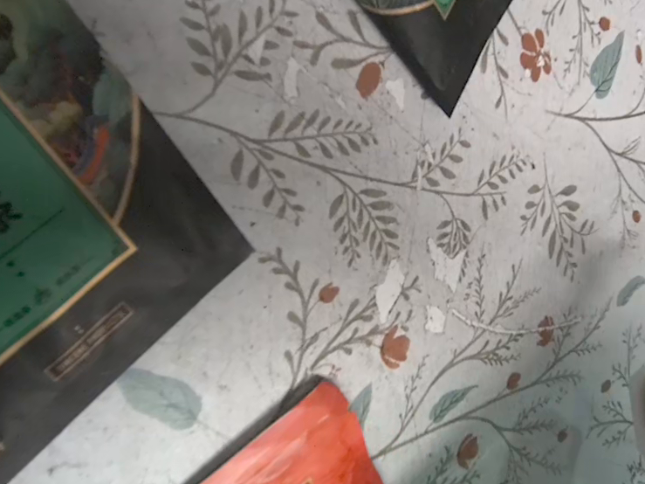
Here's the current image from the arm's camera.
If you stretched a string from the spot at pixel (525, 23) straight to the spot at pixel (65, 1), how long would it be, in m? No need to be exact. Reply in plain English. In the real scene, the spot at pixel (525, 23) and the spot at pixel (65, 1) are separated by 0.15 meters, point to point.
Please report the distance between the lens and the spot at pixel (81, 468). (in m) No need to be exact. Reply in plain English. The camera sees the spot at pixel (81, 468) at a depth of 0.15 meters.
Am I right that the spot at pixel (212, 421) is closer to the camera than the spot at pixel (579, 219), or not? Yes
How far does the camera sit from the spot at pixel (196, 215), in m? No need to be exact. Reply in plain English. The depth of the spot at pixel (196, 215) is 0.15 meters.
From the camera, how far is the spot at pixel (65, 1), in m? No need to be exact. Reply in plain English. Seen from the camera, the spot at pixel (65, 1) lies at a depth of 0.13 meters.
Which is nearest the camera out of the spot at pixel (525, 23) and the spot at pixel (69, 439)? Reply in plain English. Between the spot at pixel (525, 23) and the spot at pixel (69, 439), the lens is nearest to the spot at pixel (69, 439).
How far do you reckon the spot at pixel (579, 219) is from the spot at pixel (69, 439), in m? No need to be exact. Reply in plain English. From the spot at pixel (579, 219) to the spot at pixel (69, 439) it is 0.20 meters.
